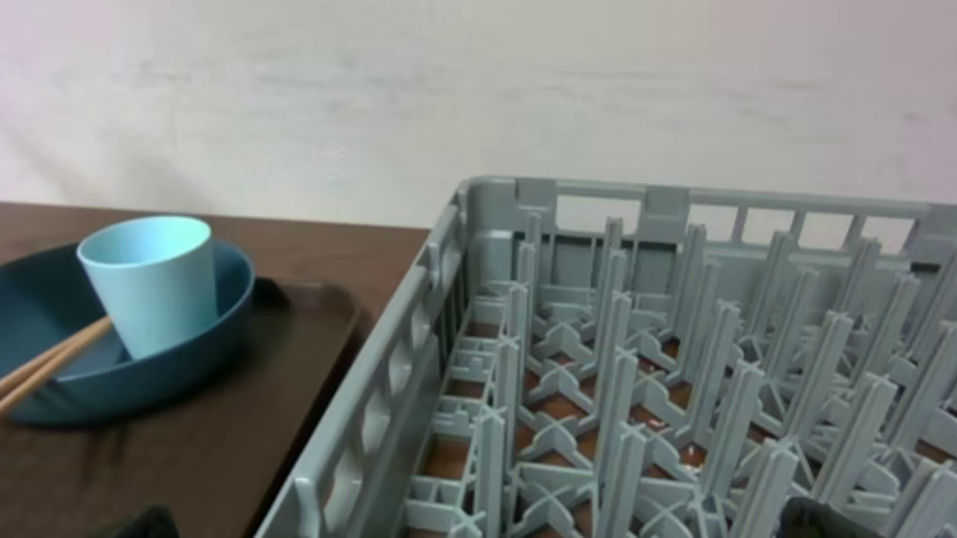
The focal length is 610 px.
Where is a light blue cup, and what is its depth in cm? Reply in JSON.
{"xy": [167, 273], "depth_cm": 35.6}
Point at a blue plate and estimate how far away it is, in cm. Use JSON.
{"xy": [27, 305], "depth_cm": 43.8}
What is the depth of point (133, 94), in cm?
60.3
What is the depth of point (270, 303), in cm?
48.5
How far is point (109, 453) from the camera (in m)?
0.340
